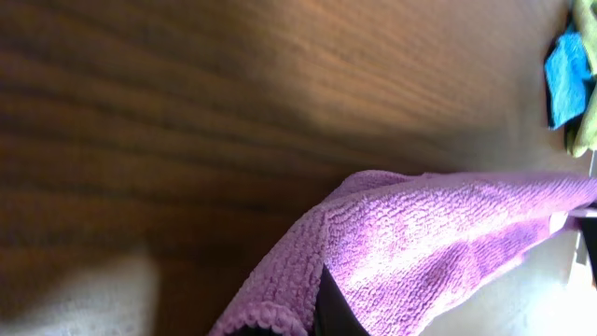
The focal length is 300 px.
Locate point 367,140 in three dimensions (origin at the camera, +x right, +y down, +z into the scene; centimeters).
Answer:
(3.6, -1.5, 16.4)

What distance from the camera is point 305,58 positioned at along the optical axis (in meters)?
0.13

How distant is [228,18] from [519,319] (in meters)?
0.57

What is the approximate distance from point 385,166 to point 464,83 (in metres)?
0.11

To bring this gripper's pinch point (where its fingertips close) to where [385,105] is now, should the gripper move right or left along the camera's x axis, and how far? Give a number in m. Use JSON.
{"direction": "right", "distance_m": 0.049}

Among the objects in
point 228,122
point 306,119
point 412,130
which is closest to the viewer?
point 228,122

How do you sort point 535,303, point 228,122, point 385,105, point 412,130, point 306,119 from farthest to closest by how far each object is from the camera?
point 535,303 → point 412,130 → point 385,105 → point 306,119 → point 228,122

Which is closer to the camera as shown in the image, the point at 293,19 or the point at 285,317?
the point at 285,317

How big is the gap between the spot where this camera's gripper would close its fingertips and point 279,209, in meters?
0.04

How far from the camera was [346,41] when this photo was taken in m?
0.14

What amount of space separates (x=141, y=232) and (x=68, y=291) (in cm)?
2.4

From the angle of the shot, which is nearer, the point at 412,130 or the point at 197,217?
the point at 197,217

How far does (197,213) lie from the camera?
0.11 metres

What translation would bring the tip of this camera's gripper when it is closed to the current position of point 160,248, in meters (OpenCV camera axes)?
(-0.046, -0.007, 0.006)

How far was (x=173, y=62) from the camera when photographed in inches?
3.79

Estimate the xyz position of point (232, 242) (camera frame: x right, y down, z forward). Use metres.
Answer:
(-0.027, 0.029, 0.119)

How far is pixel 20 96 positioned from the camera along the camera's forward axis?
0.07m

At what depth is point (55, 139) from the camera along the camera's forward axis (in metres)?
0.08

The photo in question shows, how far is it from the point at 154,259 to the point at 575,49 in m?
0.50

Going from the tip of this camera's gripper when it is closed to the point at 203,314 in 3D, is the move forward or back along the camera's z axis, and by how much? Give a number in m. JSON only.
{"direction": "forward", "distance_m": 0.020}

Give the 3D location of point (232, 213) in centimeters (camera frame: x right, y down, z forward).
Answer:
(-2.6, 1.7, 11.7)

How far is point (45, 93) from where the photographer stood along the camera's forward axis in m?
0.08

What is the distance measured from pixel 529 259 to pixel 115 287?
21.11 inches

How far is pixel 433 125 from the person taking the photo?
208 millimetres

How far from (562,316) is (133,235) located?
101.1 centimetres

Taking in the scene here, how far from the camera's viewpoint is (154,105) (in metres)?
0.09

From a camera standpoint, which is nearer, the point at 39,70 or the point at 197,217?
the point at 39,70
